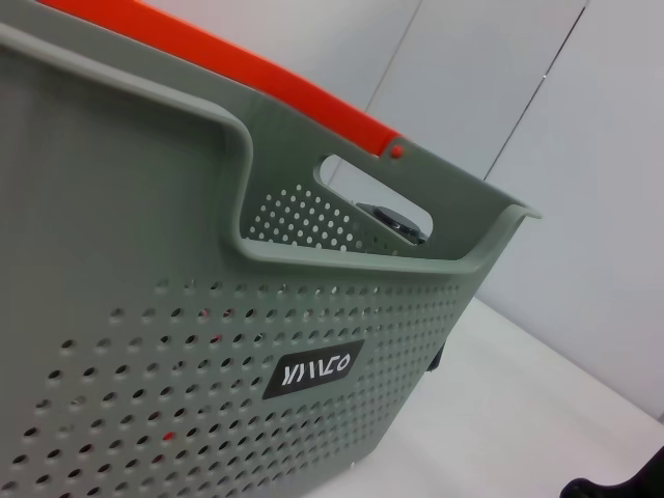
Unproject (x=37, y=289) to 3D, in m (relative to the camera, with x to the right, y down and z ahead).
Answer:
(-0.069, 0.009, 0.154)

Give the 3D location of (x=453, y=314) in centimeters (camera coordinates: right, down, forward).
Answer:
(7.4, 3.5, 36.4)

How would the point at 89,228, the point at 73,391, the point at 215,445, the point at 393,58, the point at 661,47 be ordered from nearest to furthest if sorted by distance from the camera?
1. the point at 89,228
2. the point at 73,391
3. the point at 215,445
4. the point at 393,58
5. the point at 661,47

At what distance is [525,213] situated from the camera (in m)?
0.336

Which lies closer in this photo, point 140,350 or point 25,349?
point 25,349

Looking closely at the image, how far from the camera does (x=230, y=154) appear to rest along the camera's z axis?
0.163 m

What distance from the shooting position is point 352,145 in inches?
18.58

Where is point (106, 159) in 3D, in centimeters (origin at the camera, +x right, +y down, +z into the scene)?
(-5.0, -2.1, 14.4)

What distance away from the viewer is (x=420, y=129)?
2.852ft

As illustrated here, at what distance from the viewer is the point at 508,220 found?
329mm

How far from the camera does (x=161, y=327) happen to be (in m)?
0.189

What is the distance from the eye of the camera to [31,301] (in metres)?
0.155

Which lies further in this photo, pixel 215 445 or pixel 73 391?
pixel 215 445

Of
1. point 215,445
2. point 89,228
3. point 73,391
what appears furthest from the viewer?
point 215,445

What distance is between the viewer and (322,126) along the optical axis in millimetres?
484

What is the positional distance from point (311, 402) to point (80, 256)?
149mm

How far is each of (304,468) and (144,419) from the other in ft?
0.427

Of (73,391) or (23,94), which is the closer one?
(23,94)

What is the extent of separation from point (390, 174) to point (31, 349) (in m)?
0.325

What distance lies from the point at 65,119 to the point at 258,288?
0.092m

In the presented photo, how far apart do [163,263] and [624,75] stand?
83.8 cm

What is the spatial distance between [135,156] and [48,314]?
0.156 ft

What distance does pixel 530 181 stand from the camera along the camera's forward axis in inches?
36.19
